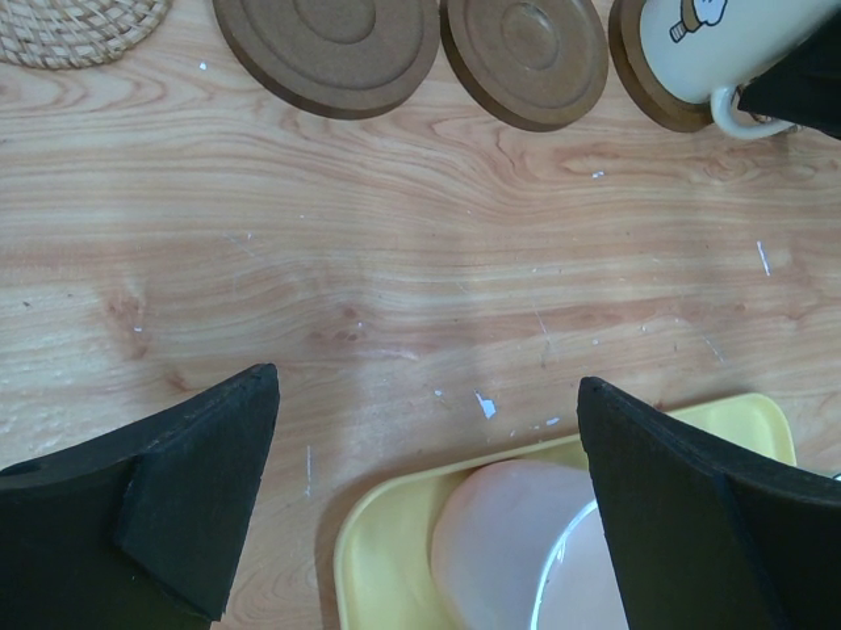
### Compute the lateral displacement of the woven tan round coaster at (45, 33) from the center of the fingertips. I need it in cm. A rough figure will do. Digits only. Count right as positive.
-15

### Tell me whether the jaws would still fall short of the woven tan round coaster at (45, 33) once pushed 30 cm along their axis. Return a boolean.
False

